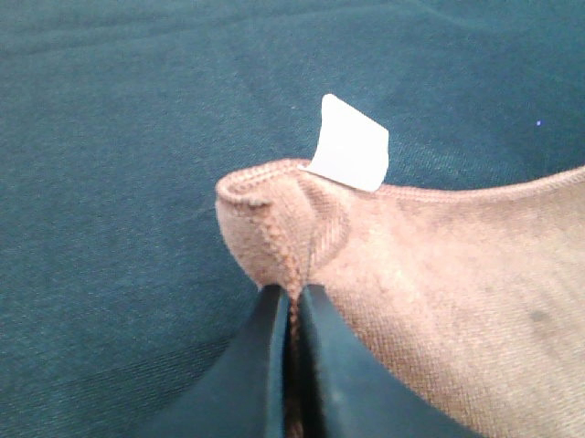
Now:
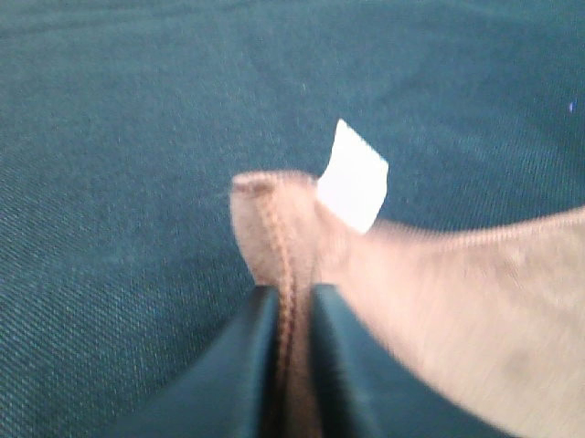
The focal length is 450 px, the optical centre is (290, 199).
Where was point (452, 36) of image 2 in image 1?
[433, 51]
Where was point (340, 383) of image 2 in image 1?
on the gripper
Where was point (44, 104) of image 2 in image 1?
[51, 129]
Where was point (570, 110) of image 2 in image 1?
[538, 127]
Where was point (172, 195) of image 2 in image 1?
[175, 219]
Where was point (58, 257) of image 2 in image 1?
[76, 281]
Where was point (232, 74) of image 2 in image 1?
[226, 94]
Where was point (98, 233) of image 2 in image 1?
[110, 257]
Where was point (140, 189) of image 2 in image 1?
[145, 213]
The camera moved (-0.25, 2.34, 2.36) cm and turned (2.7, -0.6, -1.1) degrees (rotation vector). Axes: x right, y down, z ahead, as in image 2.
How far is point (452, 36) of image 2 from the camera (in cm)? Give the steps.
In image 1: (433, 51)
Lens distortion: small
Corrected for the turn = (433, 51) rotated by (-2.7, 0.6, 1.1) degrees = (439, 76)
Shift in y = 76 - 36 = 40 px
Pixels from centre = 76 - 199 = -123 px
Depth = (focal length · move down - pixels from centre · move ahead) / shift = (450 · 2.34 - (-123) · 2.36) / 40 = (1053 - (-290.28)) / 40 = 1343.28 / 40 = 33.6 cm
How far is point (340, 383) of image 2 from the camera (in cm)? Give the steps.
In image 1: it moves with the camera, so can't triangulate
Depth by eye ≈ 7.5 cm
